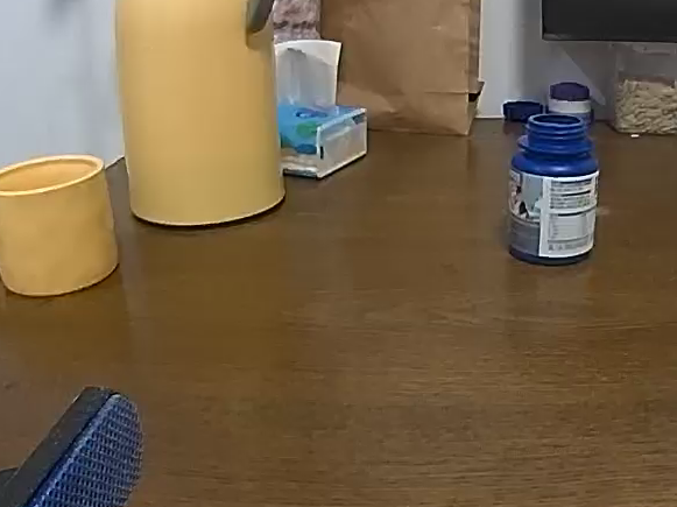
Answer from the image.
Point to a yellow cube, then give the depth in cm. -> I don't see a yellow cube.
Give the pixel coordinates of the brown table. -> 424,412
